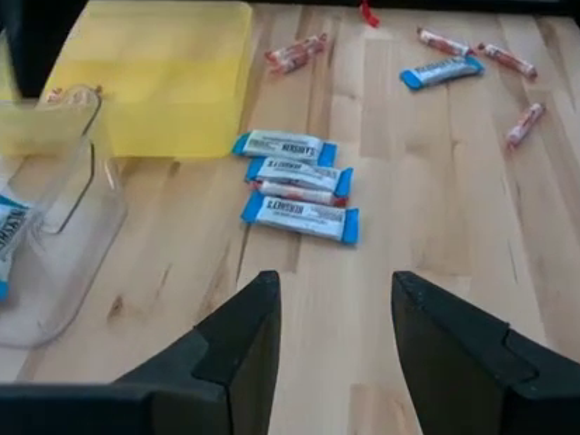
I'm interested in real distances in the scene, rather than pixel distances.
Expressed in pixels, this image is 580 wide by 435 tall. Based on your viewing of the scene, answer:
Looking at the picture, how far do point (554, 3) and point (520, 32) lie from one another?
2.96 inches

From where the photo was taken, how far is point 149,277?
35.1 cm

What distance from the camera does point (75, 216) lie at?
1.280ft

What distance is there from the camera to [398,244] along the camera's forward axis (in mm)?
363

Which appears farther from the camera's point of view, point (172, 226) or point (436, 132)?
point (436, 132)

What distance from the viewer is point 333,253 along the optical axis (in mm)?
360

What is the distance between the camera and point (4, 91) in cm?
45.3

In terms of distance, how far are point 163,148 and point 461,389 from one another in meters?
0.39

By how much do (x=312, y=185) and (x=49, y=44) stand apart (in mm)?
218

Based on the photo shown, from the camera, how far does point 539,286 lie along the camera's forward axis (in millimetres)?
336

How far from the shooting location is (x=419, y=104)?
0.48 meters

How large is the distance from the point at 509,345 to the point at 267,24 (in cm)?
59.0

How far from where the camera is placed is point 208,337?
7.2cm

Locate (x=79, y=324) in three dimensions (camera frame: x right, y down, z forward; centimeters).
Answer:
(-15.0, 7.7, 32.6)

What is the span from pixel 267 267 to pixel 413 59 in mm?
329

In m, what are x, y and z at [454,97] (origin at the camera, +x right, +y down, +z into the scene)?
(0.176, -0.129, 0.483)

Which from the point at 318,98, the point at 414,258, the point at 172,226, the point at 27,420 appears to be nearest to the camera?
the point at 27,420

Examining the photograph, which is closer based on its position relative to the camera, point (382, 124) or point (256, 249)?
point (256, 249)

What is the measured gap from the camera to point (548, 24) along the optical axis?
577 mm

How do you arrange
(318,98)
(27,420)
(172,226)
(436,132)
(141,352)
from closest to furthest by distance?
1. (27,420)
2. (141,352)
3. (172,226)
4. (436,132)
5. (318,98)

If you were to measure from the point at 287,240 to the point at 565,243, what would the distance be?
0.22 meters

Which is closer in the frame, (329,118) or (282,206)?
(282,206)

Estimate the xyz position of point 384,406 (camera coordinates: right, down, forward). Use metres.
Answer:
(0.059, 0.119, 0.286)
